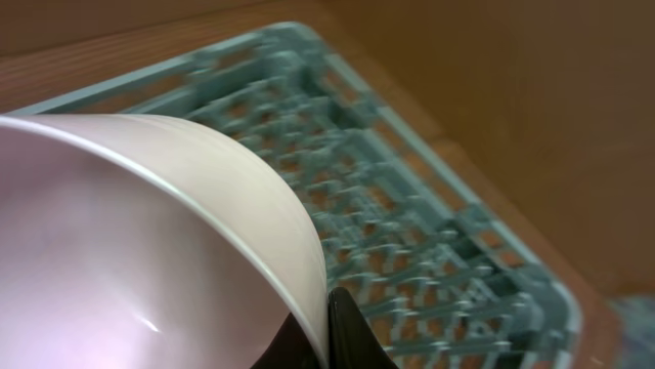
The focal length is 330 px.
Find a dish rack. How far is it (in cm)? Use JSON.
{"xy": [467, 306], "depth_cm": 41.2}
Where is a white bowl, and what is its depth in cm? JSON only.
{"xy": [162, 265], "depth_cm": 13.8}
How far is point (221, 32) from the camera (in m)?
0.511
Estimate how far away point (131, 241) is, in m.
0.136
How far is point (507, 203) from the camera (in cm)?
55.2
